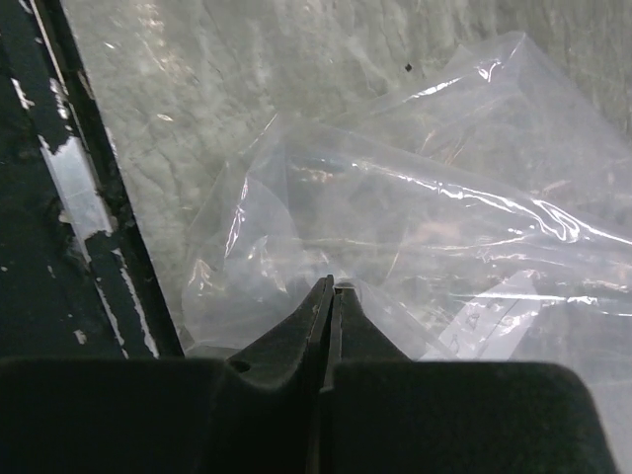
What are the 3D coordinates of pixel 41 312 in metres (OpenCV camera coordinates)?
(-0.085, 0.023, 0.139)

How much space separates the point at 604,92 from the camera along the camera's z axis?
227mm

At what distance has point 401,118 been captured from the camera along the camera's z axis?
178 mm

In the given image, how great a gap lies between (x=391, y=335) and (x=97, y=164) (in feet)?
0.46

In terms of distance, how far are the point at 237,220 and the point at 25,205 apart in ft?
0.21

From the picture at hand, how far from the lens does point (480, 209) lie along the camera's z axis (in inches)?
8.10

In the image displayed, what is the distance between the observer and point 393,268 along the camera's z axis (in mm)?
196

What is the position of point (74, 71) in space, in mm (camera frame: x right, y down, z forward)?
(-71, -49, 131)

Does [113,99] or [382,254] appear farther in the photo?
[382,254]

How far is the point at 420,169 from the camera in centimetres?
18.7

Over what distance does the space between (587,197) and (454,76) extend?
121 millimetres

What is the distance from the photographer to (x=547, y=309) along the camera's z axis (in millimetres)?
250

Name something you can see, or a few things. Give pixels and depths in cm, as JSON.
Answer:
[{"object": "bag", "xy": [477, 227], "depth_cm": 20.8}]

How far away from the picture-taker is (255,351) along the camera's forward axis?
8.6 centimetres

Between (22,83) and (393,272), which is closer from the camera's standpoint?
(22,83)

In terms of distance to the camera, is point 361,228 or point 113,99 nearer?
point 113,99

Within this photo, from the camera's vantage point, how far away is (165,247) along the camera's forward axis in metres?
0.15

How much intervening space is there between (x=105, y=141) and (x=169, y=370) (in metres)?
0.12
